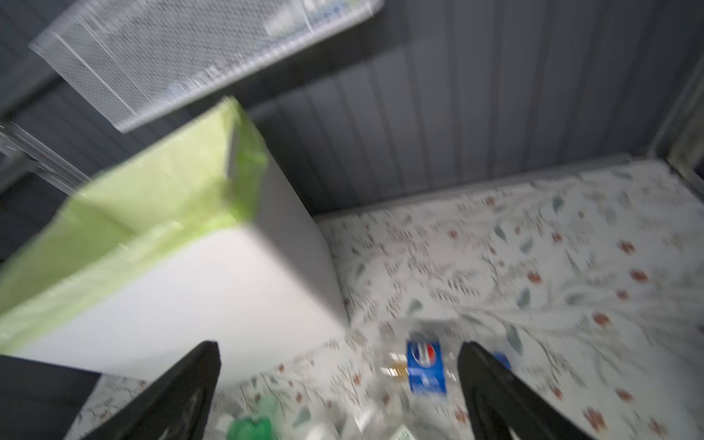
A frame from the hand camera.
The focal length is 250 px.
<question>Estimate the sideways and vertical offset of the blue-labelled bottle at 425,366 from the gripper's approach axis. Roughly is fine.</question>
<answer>Right 0.10 m, down 0.19 m</answer>
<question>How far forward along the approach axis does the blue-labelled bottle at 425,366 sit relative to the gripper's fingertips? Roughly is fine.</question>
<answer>~0.12 m</answer>
